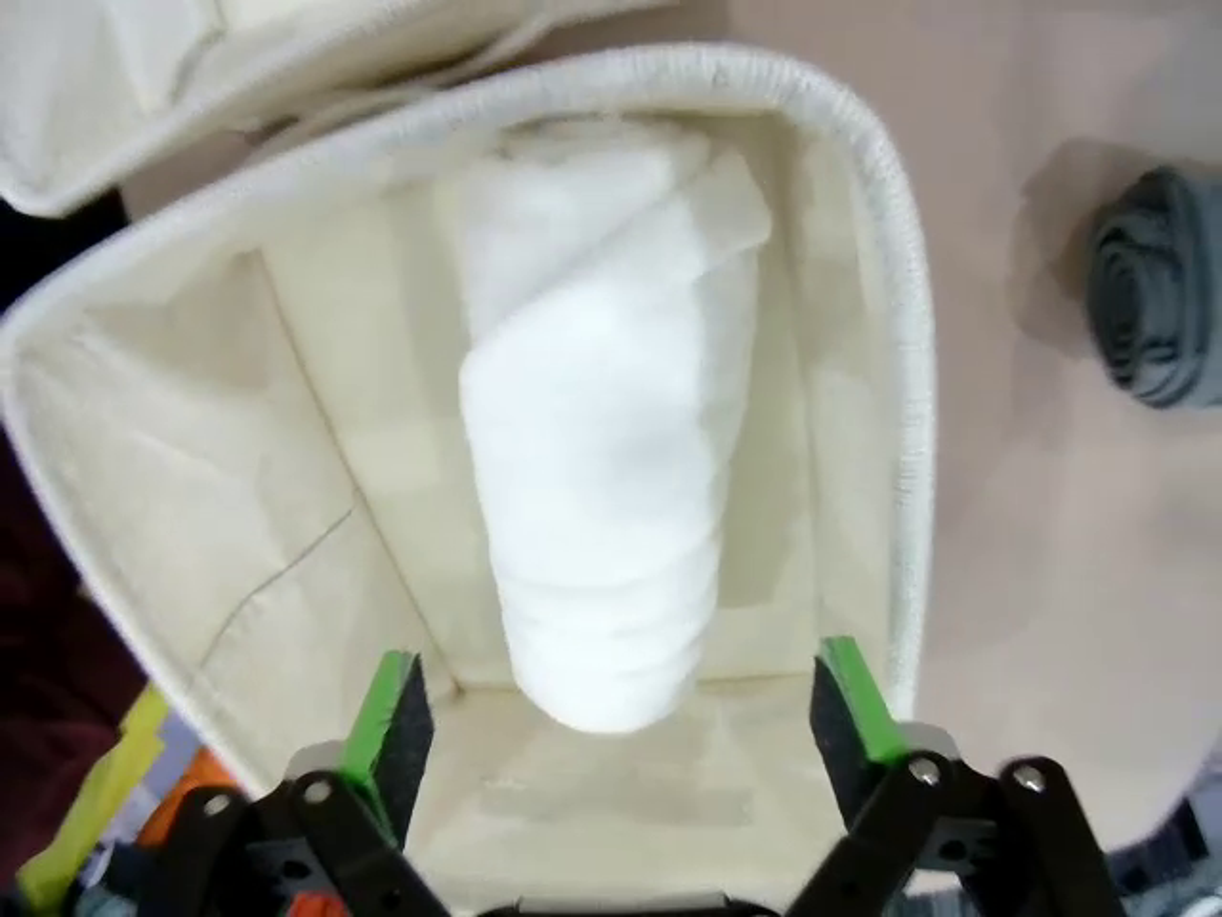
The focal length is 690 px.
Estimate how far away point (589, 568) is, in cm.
21.3
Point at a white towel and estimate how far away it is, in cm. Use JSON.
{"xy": [604, 421], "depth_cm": 18.4}
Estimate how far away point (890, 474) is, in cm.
11.8
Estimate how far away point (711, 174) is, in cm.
16.5
